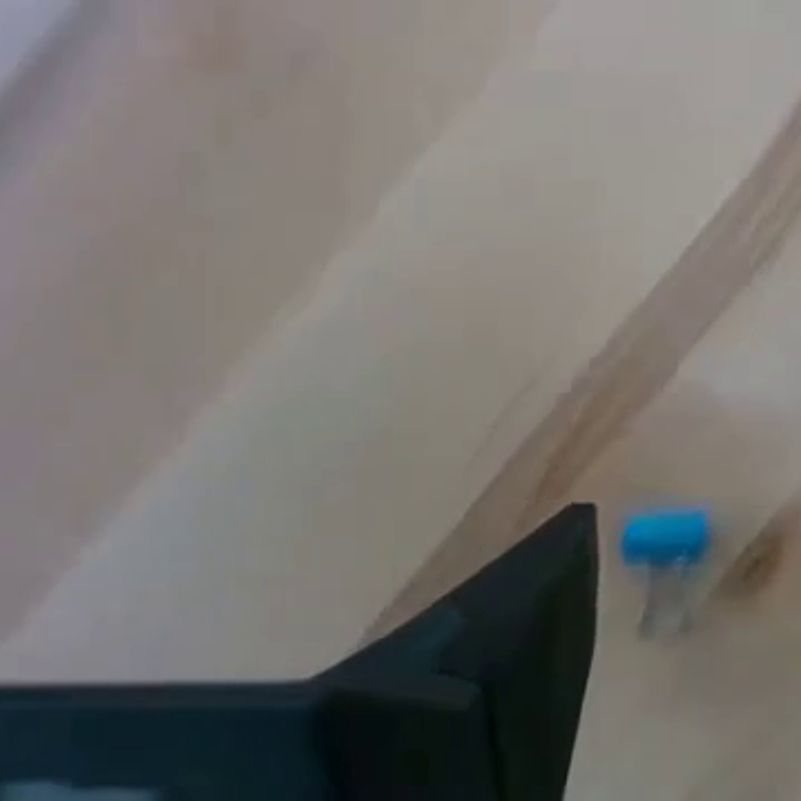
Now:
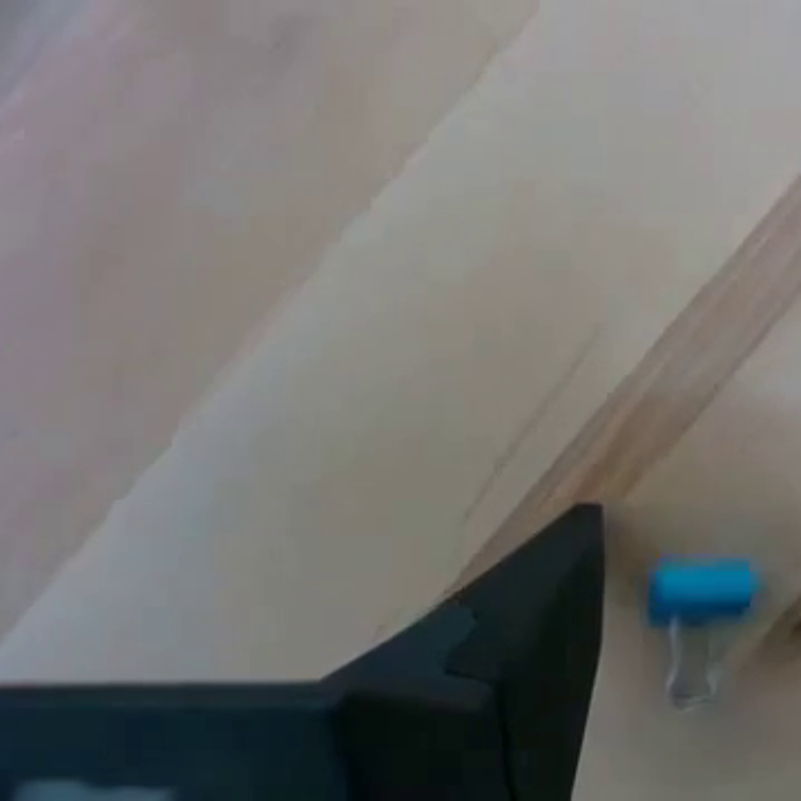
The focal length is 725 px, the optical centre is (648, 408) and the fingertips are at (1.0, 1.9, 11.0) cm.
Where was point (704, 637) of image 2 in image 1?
[675, 580]
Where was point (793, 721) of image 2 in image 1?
[757, 651]
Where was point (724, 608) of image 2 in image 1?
[687, 549]
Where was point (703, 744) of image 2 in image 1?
[677, 671]
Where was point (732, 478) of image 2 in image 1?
[687, 448]
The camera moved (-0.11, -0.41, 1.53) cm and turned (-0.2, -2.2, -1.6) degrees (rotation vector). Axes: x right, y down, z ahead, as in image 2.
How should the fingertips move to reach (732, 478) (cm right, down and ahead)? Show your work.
Same point in image 1: (687, 448)
Lens distortion: small
Corrected for the turn = (687, 448) rotated by (0.2, 2.2, 1.6) degrees = (714, 447)
Shift in y = 447 - 478 = -31 px
Pixels from centre = 447 - 408 = 39 px
Depth = (focal length · move down - pixels from centre · move ahead) / shift = (725 · (-0.41) - 39 · 1.53) / (-31) = (-297.25 - 59.67) / (-31) = -356.92 / (-31) = 11.5 cm
Right of the camera = (x - centre x) · depth / focal length = (732 - 648) · 11.5 / 725 = 1.3 cm
Down from the camera = (y - centre y) · depth / focal length = (478 - 408) · 11.5 / 725 = 1.1 cm
Offset = (right, down, depth) - fingertips = (1.3, 1.1, 11.5) - (1.0, 1.9, 11.0) = (0.3, -0.8, 0.5) cm
If I closed now, would that point be between the fingertips? maybe
